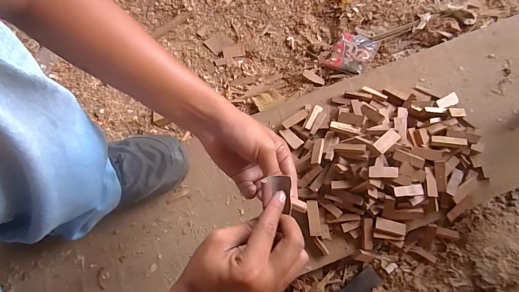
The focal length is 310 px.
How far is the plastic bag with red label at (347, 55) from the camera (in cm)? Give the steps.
Edge pixels: (363, 36), (340, 71)
Actual span ≈ 8.7 cm
Apparent span = √((363 − 340)² + (71 − 36)²) = 42 px
Distance from the camera = focal length × actual span ÷ apparent span = 310 × 8.7 ÷ 42 = 64.2 cm
